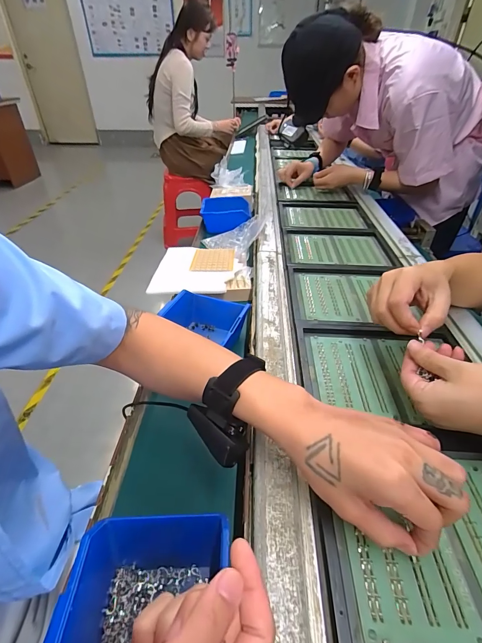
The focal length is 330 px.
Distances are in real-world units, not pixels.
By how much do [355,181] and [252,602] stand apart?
100.1cm

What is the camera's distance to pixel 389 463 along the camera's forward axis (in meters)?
0.23

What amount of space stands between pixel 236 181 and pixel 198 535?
3.744 feet

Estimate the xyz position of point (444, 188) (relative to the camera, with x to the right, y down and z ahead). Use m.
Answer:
(0.586, -0.381, 0.946)

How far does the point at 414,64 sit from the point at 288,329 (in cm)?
74.5

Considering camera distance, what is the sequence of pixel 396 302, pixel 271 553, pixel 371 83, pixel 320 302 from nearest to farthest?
1. pixel 271 553
2. pixel 396 302
3. pixel 320 302
4. pixel 371 83

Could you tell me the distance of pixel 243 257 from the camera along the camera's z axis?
0.72 m

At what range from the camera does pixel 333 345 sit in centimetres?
46.0

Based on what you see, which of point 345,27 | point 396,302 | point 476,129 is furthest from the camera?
point 476,129

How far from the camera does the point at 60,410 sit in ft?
4.24

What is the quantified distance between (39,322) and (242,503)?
236mm

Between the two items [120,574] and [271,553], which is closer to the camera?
[271,553]

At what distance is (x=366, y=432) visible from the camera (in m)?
0.26

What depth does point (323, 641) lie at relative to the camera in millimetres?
221

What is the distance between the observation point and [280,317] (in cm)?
49.4

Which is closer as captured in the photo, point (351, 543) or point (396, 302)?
point (351, 543)

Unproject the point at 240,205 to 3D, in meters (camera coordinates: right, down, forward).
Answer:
(-0.001, -0.317, 0.897)

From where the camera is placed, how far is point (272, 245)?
68.8 centimetres

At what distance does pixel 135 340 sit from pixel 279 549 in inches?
8.93

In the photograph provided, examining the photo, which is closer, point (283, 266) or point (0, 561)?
point (0, 561)

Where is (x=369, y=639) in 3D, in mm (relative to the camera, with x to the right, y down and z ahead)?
(88, 217, 225)

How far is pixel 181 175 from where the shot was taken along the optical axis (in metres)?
2.00

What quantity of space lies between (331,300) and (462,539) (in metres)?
0.35
